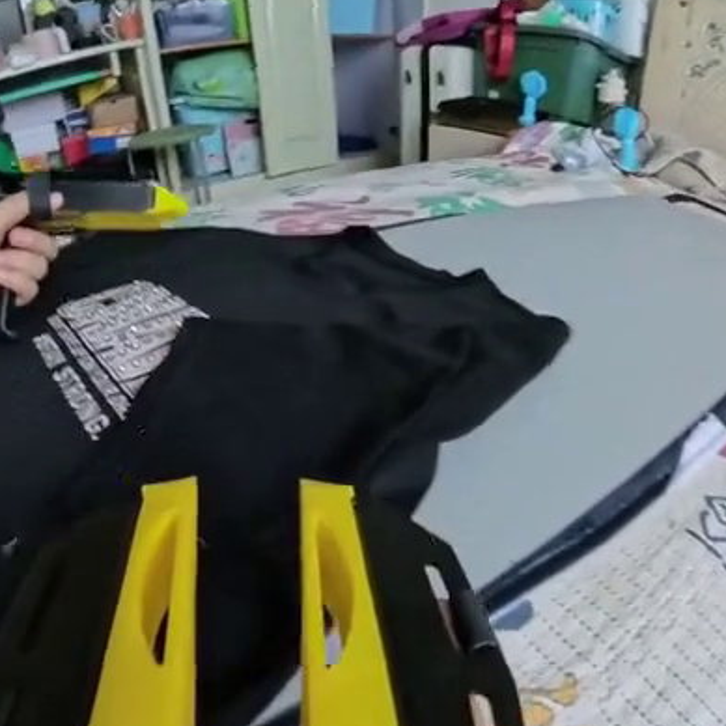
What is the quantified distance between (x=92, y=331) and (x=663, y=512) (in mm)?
634

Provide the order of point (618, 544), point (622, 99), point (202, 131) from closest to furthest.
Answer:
point (618, 544), point (622, 99), point (202, 131)

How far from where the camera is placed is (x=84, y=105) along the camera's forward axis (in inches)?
112.59

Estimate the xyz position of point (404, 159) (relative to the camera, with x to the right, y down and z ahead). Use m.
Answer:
(0.254, -1.139, 2.947)

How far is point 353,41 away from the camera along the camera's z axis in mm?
3415

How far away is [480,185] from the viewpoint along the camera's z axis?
1.338m

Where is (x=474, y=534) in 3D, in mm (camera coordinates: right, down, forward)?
(77, 109, 336)

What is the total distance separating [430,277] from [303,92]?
3012 mm

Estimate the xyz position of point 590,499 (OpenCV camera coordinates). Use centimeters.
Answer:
(17.2, 9.1, 37.0)

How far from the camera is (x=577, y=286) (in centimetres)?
72.7

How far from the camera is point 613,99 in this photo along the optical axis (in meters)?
2.128

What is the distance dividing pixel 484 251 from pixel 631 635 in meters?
0.653

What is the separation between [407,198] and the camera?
46.98 inches

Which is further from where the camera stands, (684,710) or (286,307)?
(286,307)

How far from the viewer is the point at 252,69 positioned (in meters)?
3.016

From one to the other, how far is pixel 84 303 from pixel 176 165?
2626mm

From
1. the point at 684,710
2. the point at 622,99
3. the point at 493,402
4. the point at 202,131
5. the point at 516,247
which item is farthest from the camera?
the point at 202,131

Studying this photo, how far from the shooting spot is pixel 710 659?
0.268 metres

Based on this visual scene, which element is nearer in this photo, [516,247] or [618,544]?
[618,544]

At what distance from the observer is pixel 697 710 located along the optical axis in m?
0.240

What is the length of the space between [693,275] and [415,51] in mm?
2304

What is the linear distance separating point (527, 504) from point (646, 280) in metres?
0.568

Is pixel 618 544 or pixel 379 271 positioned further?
pixel 379 271
